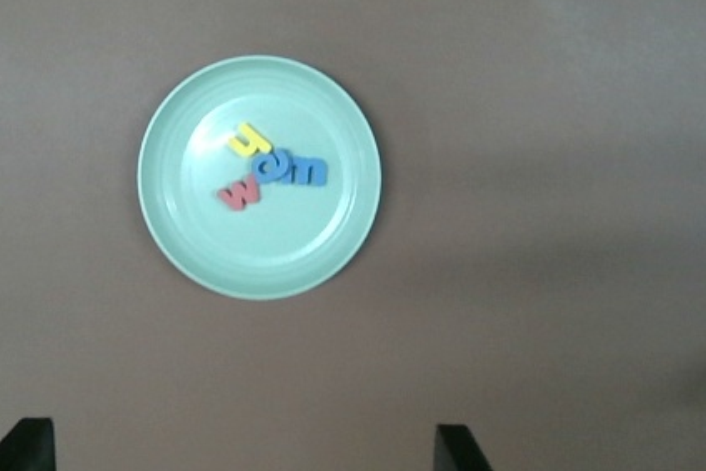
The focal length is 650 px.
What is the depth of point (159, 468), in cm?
58.9
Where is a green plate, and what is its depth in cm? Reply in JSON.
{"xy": [287, 242], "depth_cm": 55.3}
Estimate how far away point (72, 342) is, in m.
0.576
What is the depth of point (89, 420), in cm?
58.5
